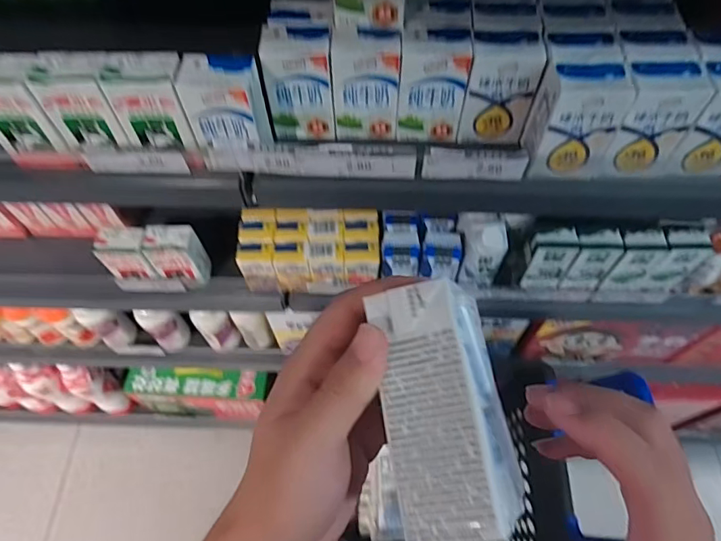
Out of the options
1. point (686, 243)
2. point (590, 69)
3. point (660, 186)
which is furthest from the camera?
point (686, 243)

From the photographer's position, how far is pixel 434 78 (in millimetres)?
473

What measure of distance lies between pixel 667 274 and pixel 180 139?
2.069 feet

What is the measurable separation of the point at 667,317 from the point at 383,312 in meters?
0.722

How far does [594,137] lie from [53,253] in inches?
31.99

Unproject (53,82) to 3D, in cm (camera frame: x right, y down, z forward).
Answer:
(-27.4, -16.8, 45.0)

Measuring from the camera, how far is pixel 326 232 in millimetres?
706

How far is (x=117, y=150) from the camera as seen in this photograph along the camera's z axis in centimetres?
50.3

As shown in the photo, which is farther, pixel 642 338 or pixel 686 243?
pixel 642 338

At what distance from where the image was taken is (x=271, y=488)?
21.9 centimetres

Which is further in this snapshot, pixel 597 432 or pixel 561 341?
pixel 561 341

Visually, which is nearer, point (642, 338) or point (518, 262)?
point (518, 262)

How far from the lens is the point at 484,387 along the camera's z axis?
0.228 metres

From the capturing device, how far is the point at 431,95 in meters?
0.491

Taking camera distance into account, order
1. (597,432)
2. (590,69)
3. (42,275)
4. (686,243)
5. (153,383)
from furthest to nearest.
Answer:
(153,383) > (42,275) > (686,243) > (590,69) > (597,432)

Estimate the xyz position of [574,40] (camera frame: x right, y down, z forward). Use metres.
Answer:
(0.192, -0.207, 0.455)

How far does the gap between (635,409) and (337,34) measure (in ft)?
1.317

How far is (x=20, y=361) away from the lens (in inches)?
42.33

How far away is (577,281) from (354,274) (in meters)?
0.309

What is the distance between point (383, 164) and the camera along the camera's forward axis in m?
0.499

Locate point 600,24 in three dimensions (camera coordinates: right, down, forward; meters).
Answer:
(0.221, -0.227, 0.465)

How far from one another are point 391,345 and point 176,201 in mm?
592

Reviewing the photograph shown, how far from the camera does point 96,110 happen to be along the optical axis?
468mm
